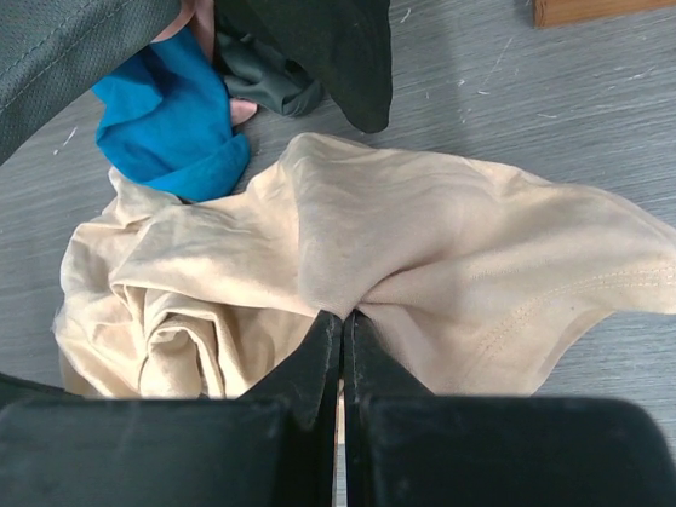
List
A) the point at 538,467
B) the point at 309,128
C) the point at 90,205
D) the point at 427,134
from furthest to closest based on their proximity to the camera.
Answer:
1. the point at 90,205
2. the point at 309,128
3. the point at 427,134
4. the point at 538,467

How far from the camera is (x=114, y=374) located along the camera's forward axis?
0.391 m

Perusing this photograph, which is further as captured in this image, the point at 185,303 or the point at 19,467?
the point at 185,303

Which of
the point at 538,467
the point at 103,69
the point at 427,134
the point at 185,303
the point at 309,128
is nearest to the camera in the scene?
the point at 538,467

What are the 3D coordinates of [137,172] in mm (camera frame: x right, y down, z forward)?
(-164, -66, 394)

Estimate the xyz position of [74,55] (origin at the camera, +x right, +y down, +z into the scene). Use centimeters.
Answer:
(-7.8, -5.9, 14.3)

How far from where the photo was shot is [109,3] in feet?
0.506

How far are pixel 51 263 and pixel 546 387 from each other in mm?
458

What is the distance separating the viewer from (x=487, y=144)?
1.113 feet

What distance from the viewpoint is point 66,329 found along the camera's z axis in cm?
41.1

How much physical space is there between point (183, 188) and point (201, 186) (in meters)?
0.015

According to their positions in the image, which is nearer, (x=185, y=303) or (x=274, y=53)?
(x=185, y=303)

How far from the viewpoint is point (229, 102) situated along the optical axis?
0.380 meters

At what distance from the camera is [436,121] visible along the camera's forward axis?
1.160 ft

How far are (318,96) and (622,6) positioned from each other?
0.217m

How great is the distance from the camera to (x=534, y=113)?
33.0 cm

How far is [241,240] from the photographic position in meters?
0.302

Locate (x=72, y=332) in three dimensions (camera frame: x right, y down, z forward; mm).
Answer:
(-226, 67, 405)

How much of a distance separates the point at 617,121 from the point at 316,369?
0.309 meters

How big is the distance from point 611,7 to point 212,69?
0.280 m

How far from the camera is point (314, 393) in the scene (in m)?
0.082

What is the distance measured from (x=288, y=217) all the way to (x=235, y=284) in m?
0.053

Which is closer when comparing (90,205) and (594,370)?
(594,370)
